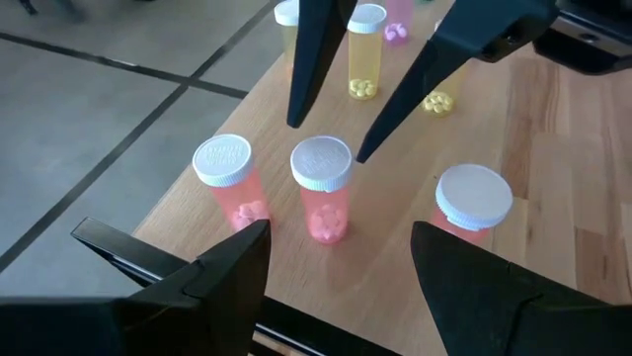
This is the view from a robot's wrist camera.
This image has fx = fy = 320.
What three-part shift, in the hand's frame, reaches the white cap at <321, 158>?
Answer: left by 0.9 centimetres, then up by 1.7 centimetres, then forward by 3.7 centimetres
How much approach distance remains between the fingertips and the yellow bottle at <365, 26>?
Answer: 13.1 centimetres
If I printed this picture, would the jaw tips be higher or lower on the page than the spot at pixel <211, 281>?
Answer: higher
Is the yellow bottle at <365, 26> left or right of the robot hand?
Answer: right
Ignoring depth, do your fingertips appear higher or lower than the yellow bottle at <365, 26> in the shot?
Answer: lower
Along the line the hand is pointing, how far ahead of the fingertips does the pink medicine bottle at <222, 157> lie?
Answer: 4.2 centimetres
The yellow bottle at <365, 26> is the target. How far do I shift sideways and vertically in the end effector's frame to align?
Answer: right by 2.0 centimetres, then up by 7.9 centimetres
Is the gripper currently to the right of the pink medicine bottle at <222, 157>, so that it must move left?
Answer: yes
